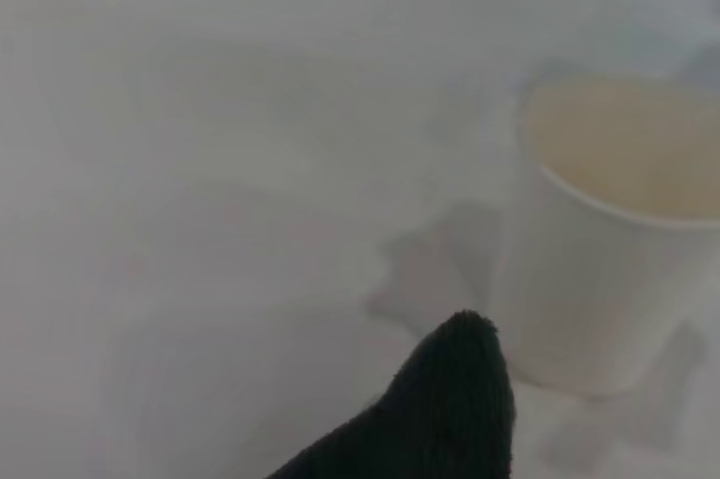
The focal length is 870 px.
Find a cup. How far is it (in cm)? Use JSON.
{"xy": [616, 228], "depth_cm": 22.3}
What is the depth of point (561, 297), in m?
0.249
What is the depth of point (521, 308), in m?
0.267
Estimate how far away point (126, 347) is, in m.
0.276
